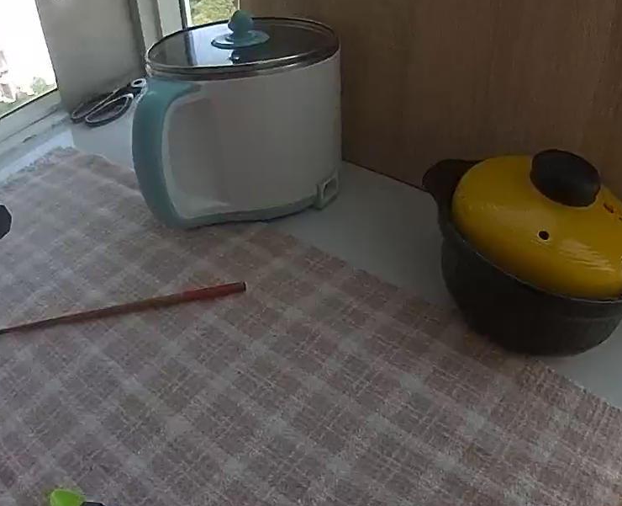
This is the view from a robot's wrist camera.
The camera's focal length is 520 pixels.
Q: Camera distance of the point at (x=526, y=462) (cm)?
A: ~27.7 cm
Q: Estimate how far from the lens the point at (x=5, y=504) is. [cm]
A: ~25.5 cm
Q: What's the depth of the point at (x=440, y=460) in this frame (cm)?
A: ~28.1 cm
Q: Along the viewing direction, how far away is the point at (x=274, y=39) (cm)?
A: ~42.5 cm
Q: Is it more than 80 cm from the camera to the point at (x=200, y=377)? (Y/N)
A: N
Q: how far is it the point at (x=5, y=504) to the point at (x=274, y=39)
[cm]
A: ~41.2 cm
